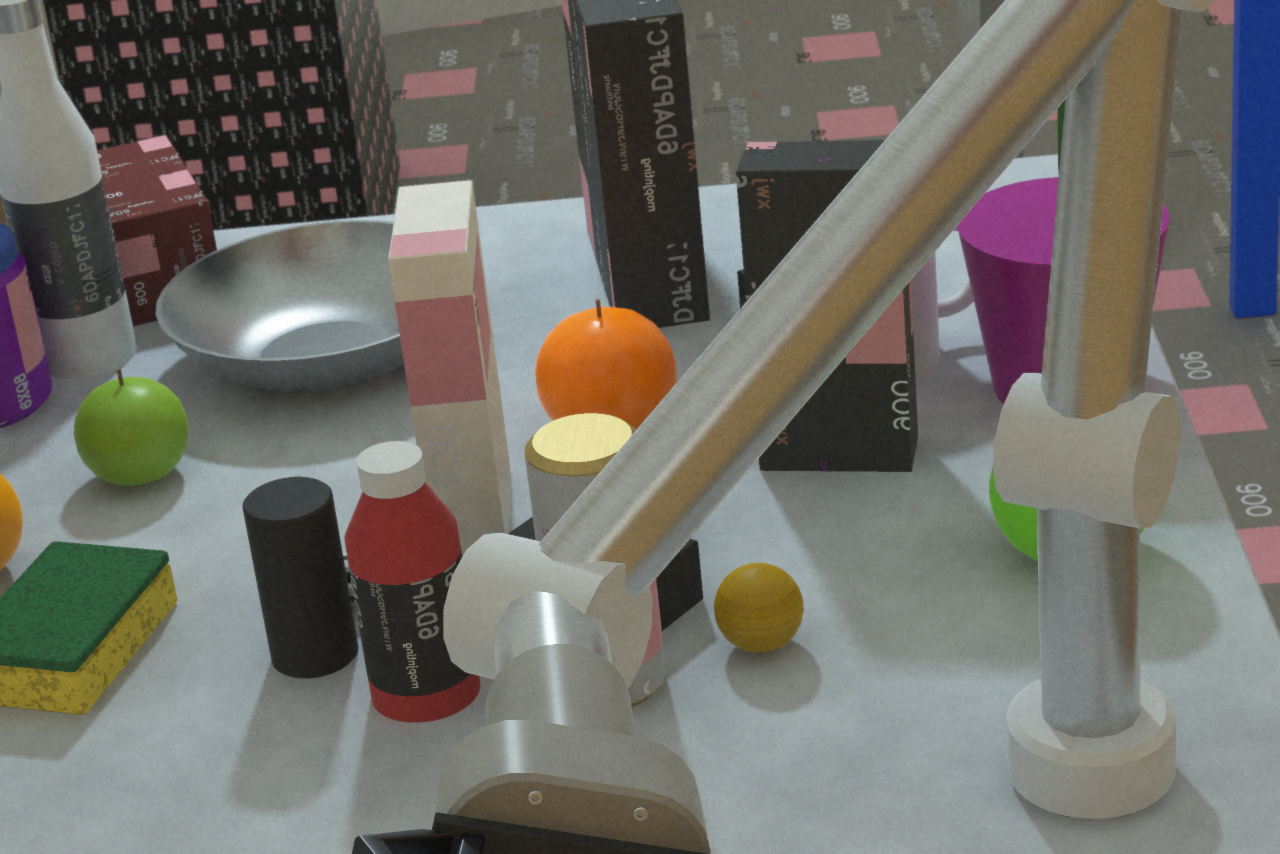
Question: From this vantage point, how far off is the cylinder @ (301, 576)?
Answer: 1.26m

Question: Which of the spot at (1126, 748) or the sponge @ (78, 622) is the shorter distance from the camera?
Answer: The spot at (1126, 748)

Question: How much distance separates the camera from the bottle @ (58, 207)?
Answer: 1.55m

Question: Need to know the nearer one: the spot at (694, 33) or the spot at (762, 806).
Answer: The spot at (762, 806)

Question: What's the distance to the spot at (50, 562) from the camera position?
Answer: 1.34m

